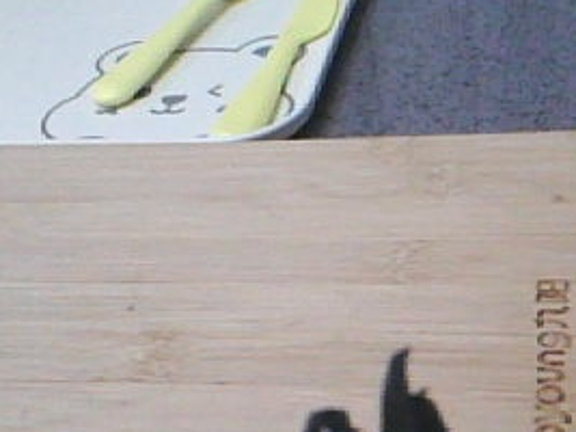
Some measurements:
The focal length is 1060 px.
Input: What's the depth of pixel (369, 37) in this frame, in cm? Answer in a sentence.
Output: Along the camera's viewing axis, pixel (369, 37) is 49.9 centimeters out.
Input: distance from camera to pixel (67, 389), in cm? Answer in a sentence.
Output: From the viewpoint of this photo, pixel (67, 389) is 31.9 centimeters away.
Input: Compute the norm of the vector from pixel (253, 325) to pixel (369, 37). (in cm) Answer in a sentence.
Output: Taking depth into account, pixel (253, 325) and pixel (369, 37) are 21.4 centimeters apart.
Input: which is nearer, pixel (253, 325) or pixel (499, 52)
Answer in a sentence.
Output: Checking pixel (253, 325) against pixel (499, 52), the one with less depth is pixel (253, 325).
